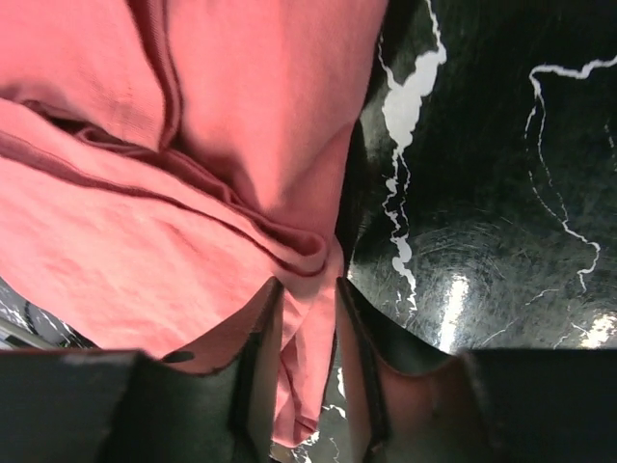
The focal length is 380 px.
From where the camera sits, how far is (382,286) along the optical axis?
0.154 meters

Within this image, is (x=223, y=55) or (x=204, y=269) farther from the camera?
(x=204, y=269)

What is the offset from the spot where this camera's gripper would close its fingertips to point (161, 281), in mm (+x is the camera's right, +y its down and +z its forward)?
(-79, 5, 52)

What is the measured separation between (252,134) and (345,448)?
245mm

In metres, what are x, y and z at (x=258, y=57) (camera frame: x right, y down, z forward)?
(-0.014, -0.048, 0.100)

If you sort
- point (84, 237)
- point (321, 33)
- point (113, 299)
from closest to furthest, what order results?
point (321, 33), point (84, 237), point (113, 299)

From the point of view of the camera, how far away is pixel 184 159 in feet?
0.431

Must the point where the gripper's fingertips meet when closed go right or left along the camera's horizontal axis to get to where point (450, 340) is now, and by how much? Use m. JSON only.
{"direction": "right", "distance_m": 0.059}

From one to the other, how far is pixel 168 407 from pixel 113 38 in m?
0.117

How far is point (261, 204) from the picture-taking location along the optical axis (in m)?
0.129

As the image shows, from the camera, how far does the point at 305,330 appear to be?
0.179 metres

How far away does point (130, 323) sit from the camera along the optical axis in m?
0.251

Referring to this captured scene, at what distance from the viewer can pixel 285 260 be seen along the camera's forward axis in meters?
0.133

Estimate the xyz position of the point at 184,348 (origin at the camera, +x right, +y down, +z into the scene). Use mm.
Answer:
(-28, 24, 81)

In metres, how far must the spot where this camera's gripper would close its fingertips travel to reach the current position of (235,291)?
0.041

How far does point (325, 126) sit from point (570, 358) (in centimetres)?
8.9

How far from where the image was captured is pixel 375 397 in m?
0.059

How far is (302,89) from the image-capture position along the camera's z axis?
100 millimetres

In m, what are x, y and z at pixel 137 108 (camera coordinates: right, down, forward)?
(-0.059, -0.043, 0.126)

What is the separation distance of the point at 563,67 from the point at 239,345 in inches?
3.77

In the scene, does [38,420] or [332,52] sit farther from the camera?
[332,52]

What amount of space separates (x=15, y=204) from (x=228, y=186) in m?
0.150

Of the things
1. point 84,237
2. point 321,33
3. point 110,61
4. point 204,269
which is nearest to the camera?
point 321,33

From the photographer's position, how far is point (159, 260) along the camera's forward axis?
0.185 metres

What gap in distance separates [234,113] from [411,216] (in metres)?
0.066

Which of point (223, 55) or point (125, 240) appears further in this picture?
point (125, 240)

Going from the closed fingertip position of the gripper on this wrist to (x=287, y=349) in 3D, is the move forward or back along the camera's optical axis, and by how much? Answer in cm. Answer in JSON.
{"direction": "forward", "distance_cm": 4.8}
